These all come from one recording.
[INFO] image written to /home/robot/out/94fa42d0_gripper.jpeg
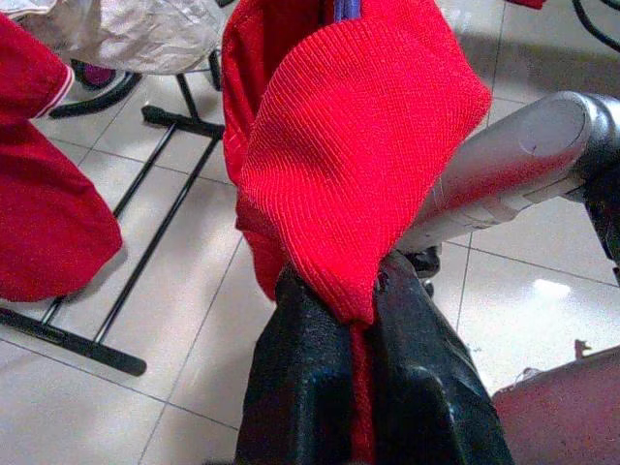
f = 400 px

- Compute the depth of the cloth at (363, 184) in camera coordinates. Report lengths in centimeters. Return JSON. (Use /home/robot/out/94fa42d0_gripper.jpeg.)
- {"result_cm": 7.2}
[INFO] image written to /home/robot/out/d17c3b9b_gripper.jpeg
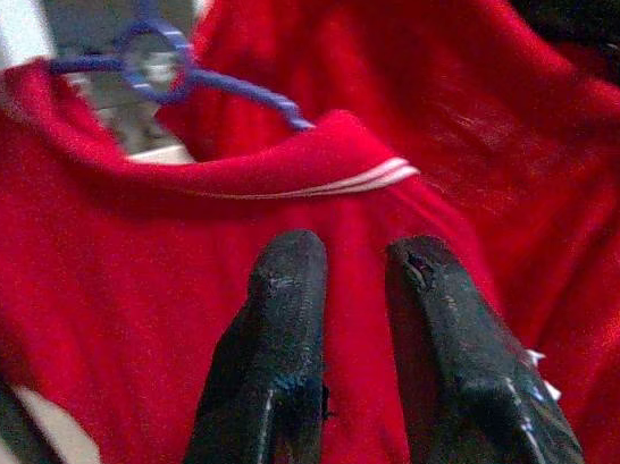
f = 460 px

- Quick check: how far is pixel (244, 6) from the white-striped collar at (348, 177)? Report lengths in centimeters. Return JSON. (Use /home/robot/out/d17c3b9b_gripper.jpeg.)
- {"result_cm": 12.4}
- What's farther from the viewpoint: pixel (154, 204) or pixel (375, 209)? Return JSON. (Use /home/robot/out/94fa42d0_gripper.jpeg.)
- {"result": "pixel (154, 204)"}
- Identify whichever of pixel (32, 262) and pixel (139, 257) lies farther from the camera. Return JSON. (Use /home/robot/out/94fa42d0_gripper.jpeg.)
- {"result": "pixel (139, 257)"}
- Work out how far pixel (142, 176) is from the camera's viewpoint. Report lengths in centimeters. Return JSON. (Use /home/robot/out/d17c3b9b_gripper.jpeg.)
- {"result_cm": 21.3}
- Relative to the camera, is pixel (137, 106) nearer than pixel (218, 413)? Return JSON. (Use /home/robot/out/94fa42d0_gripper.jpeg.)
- {"result": false}
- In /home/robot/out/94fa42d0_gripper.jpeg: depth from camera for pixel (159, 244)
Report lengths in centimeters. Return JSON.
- {"result_cm": 94.0}
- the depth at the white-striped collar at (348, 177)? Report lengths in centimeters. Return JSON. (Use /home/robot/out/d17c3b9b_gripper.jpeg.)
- {"result_cm": 20.4}
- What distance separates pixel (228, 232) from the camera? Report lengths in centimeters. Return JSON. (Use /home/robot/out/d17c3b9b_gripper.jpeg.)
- {"result_cm": 24.4}
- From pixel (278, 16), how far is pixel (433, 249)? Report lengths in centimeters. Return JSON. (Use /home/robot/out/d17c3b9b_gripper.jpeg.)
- {"result_cm": 21.8}
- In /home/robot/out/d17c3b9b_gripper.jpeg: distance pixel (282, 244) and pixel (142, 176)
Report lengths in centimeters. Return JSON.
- {"result_cm": 14.9}
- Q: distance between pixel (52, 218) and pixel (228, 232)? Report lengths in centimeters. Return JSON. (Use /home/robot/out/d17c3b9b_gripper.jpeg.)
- {"result_cm": 11.8}
